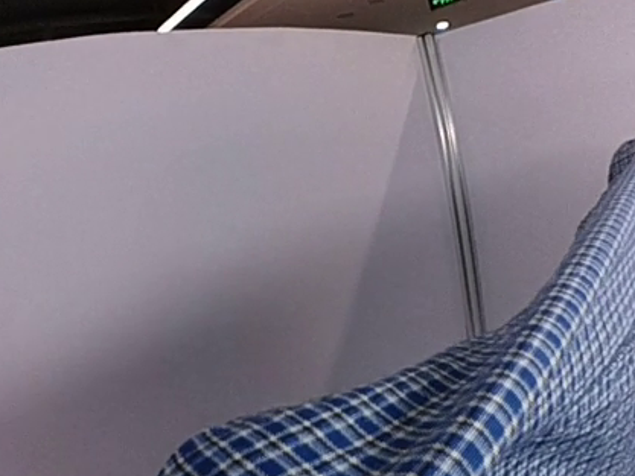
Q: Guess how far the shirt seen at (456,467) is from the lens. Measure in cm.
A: 8.9cm.
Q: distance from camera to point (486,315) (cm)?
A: 103.2cm.
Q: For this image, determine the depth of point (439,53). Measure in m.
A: 0.981m.
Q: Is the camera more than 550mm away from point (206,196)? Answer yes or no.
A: Yes.
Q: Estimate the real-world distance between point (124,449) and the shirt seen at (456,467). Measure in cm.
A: 62.8cm.
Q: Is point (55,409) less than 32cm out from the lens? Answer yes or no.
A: No.
